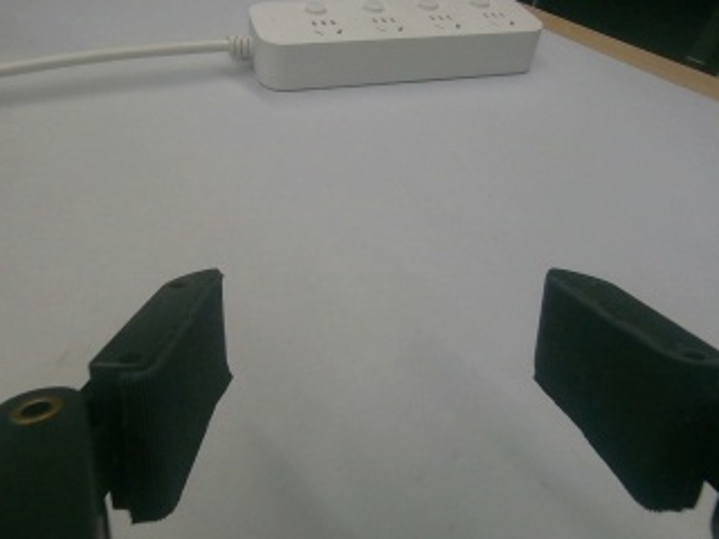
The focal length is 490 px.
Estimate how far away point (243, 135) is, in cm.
28.3
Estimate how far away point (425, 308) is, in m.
0.20
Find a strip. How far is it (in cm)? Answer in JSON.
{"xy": [396, 39], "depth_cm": 31.1}
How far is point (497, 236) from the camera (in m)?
0.24
